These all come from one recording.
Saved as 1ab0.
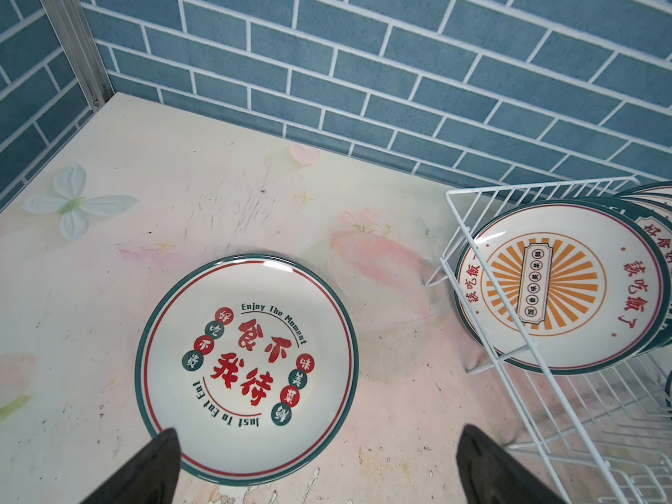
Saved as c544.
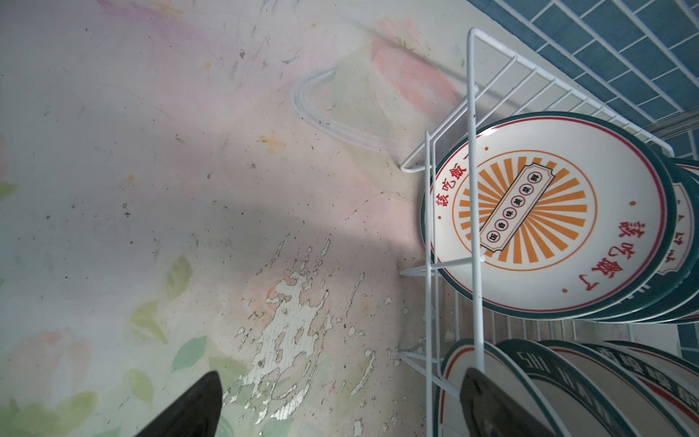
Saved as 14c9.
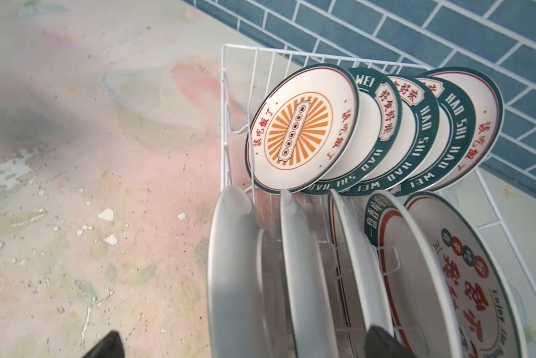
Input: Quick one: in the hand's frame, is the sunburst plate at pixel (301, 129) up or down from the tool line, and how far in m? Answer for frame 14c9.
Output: up 0.010
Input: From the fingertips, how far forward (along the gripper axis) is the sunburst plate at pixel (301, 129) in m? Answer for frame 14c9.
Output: 0.293
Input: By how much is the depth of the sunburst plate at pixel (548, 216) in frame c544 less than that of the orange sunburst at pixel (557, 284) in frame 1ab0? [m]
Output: 0.089
